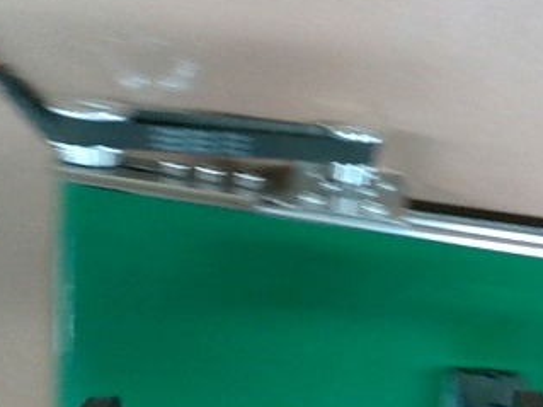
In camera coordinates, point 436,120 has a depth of 11.6 in.
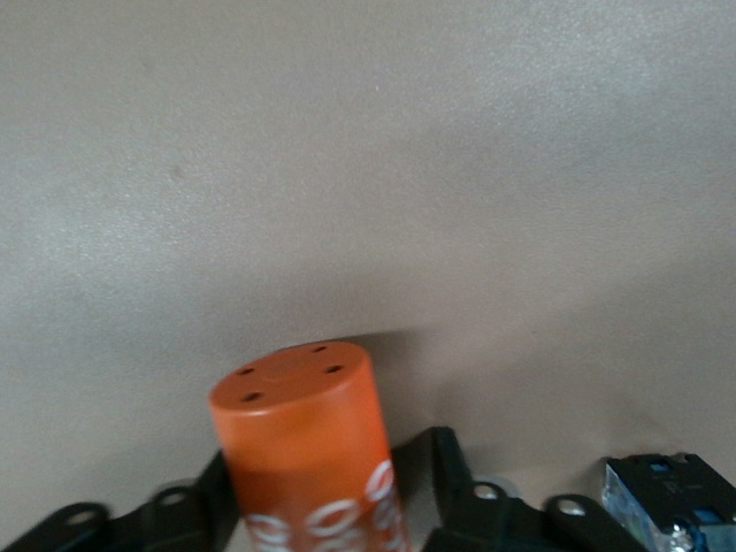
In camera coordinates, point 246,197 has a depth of 5.3 in.
